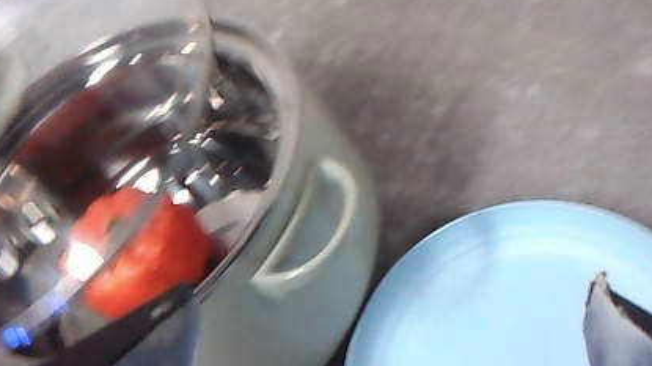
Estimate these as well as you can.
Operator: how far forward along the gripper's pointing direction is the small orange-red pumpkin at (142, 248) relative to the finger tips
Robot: 0.230 metres more.
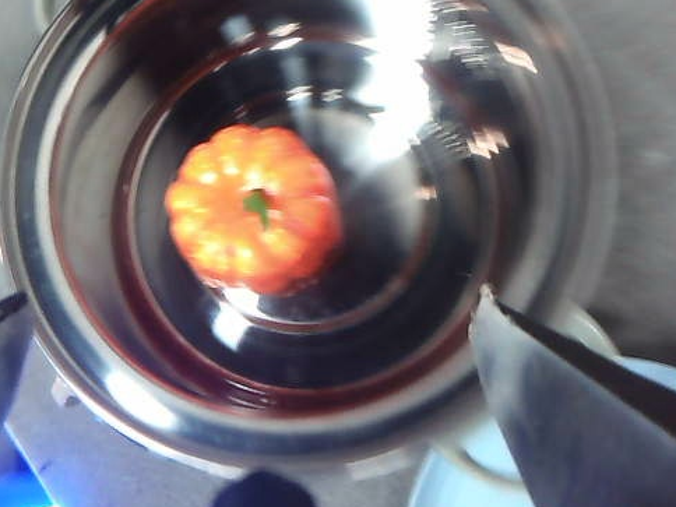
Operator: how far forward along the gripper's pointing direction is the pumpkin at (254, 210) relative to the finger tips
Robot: 0.138 metres more.
